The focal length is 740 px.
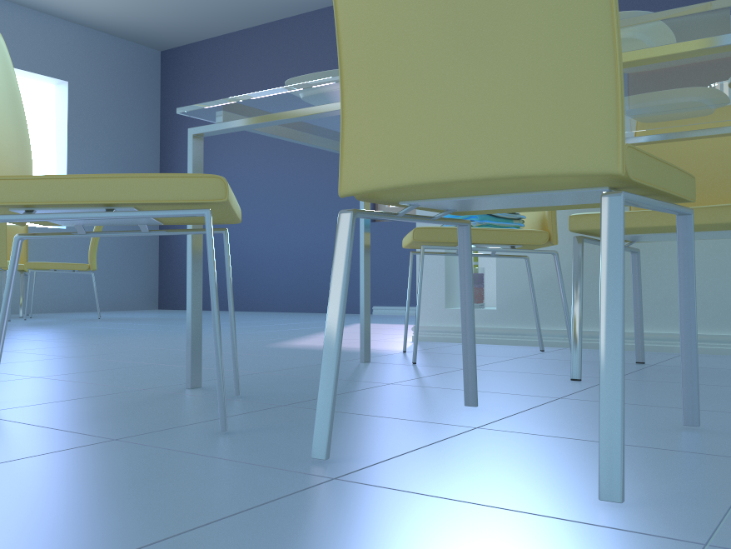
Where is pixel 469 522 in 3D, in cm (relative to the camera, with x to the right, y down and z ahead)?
(9, 23, 67)

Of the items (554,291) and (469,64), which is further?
(554,291)

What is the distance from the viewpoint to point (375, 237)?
5.70 m

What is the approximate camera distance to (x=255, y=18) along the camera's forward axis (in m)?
6.28

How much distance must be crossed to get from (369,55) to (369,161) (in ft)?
0.43

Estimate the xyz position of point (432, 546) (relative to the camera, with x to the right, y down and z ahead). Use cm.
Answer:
(6, 22, 61)

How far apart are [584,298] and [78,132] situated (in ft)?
17.3

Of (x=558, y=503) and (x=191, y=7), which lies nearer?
(x=558, y=503)

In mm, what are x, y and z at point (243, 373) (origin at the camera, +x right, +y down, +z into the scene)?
(-301, 245, 1845)

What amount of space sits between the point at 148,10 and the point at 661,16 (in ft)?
19.3

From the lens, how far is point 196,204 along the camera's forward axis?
1.11 meters

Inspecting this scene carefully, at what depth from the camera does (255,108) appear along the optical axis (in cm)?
151

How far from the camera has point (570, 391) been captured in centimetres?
149

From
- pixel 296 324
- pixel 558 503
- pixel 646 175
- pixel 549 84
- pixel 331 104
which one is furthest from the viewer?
pixel 296 324

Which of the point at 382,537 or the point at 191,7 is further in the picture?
the point at 191,7

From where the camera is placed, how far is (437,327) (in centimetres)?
284

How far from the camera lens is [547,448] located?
97cm

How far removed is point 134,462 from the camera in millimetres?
918

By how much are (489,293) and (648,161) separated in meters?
2.28

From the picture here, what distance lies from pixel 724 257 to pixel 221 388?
1.79m

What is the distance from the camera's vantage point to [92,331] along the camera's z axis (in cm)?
367

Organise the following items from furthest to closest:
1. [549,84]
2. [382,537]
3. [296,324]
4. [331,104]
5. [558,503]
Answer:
[296,324]
[331,104]
[549,84]
[558,503]
[382,537]

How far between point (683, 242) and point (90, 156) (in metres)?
6.27
